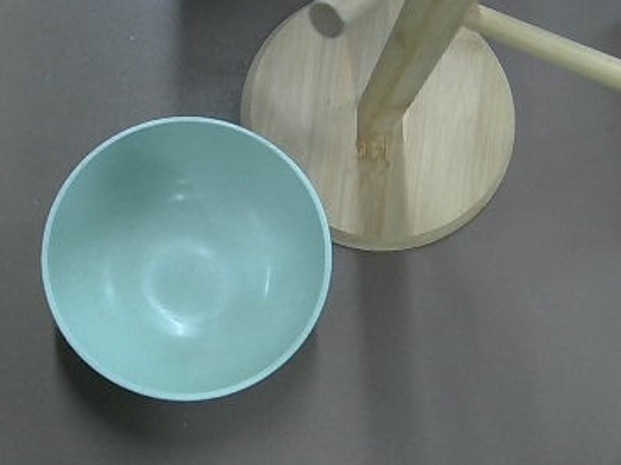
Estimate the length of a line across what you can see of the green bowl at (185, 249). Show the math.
Real span ≈ 13.3 cm
Edges: (43, 258), (330, 258)
Span in pixels = 330 − 43 = 287 px
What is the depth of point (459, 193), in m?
0.419
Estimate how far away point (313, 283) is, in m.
0.368
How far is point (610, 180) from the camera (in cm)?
43.2
